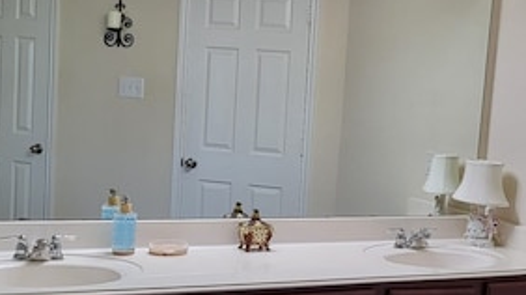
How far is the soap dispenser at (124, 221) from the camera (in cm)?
275.8
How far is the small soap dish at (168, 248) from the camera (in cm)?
280.9
